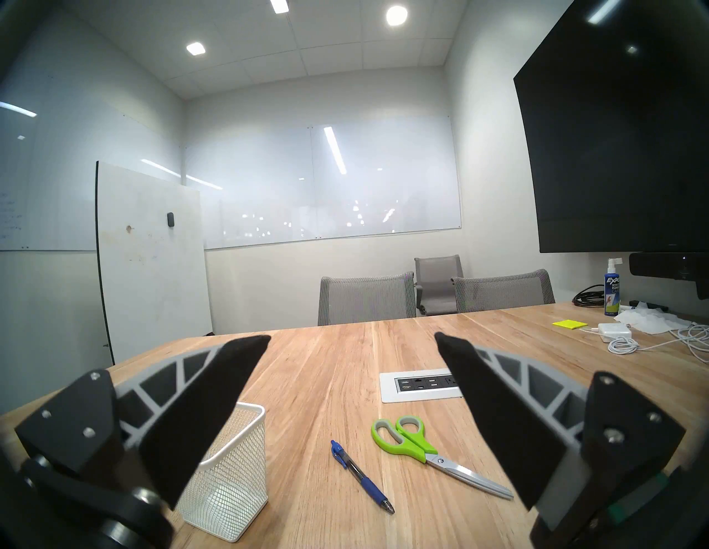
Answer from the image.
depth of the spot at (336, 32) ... 213.8cm
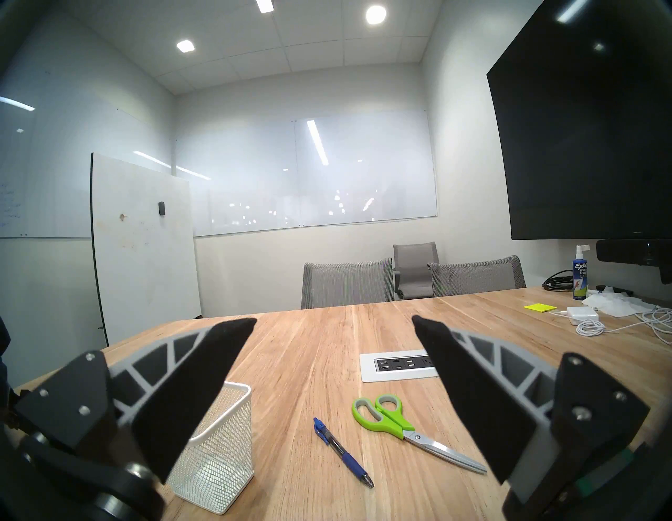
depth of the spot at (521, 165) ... 109.8cm
